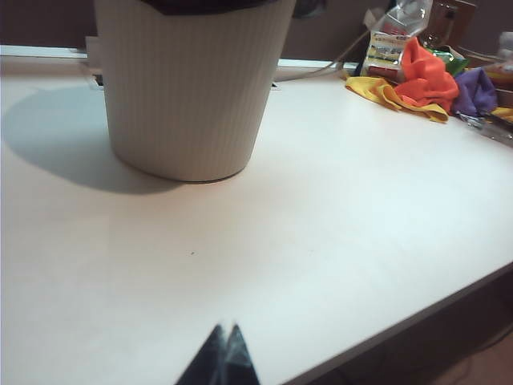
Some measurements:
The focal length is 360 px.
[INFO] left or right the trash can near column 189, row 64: left
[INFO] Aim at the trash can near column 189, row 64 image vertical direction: up
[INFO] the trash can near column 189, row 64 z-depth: 13.8 in
